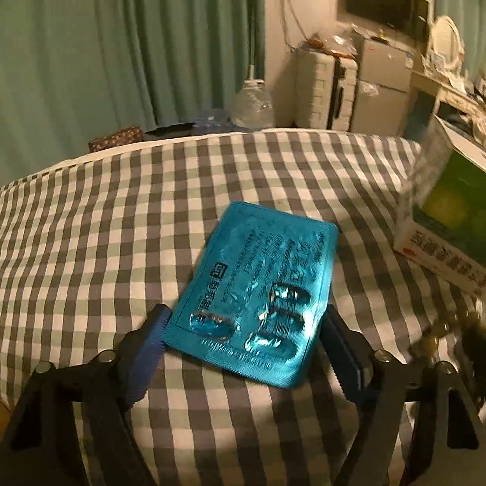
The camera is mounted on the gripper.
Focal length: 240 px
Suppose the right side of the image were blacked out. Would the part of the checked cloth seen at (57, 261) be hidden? No
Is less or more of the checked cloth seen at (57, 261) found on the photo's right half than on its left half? Less
